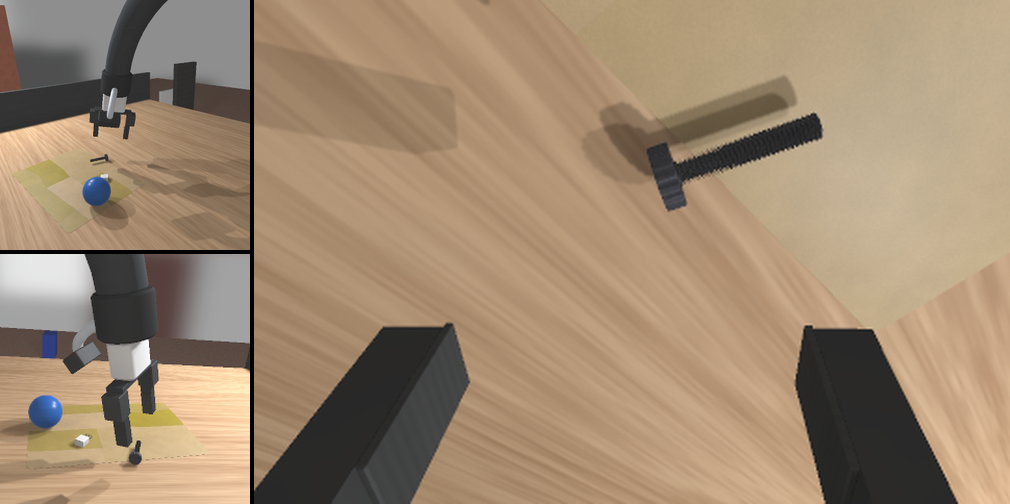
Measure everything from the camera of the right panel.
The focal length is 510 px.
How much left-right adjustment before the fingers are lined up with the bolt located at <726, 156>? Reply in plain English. The side-to-side move that centers the gripper on the bolt located at <726, 156> is 0.023 metres right.
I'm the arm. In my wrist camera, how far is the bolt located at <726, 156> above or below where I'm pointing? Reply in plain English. In the eye-in-hand camera, the up/down gap between the gripper's aim and the bolt located at <726, 156> is 0.020 metres up.
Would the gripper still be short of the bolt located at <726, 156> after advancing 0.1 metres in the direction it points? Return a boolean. False
